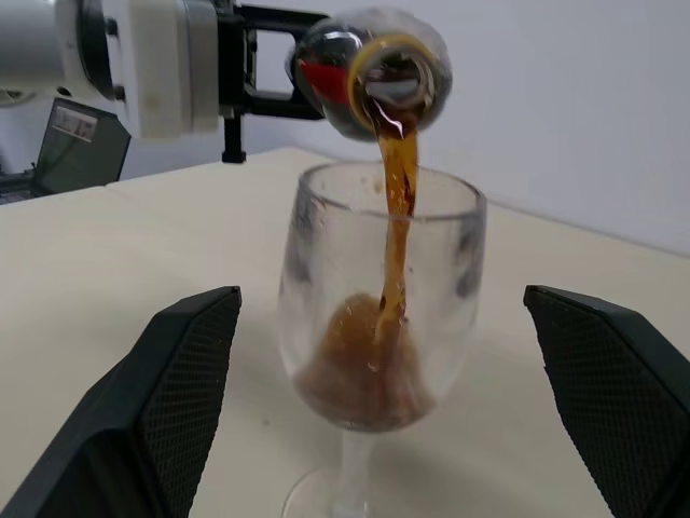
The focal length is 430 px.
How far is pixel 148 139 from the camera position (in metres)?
0.151

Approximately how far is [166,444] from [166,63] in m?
0.123

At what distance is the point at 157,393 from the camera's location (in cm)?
6.1

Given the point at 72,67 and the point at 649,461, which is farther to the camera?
the point at 72,67

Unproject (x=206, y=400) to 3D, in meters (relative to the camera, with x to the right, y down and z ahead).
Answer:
(-0.024, 0.026, 0.077)

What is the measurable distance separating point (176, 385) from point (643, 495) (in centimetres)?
7.4

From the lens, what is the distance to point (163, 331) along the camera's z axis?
0.071m

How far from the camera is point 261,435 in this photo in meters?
0.243

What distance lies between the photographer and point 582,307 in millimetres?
81

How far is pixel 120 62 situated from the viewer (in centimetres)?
14.1

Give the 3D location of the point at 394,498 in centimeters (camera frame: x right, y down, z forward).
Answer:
(2.8, 12.3, 21.6)

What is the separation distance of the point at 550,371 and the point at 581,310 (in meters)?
0.018

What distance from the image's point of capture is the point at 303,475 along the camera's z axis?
22.5 cm

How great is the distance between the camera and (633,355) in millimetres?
67

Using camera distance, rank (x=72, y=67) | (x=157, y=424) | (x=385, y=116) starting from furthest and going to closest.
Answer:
(x=72, y=67) > (x=385, y=116) > (x=157, y=424)

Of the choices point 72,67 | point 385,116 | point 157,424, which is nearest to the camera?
point 157,424

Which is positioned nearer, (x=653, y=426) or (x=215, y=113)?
(x=653, y=426)

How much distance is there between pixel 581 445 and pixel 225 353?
0.073 metres

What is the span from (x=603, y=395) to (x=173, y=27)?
153 mm

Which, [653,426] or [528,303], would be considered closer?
[653,426]

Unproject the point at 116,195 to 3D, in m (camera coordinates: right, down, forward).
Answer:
(-0.292, -0.083, 0.550)

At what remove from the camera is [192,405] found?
71mm

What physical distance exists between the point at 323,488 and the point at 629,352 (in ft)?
0.628
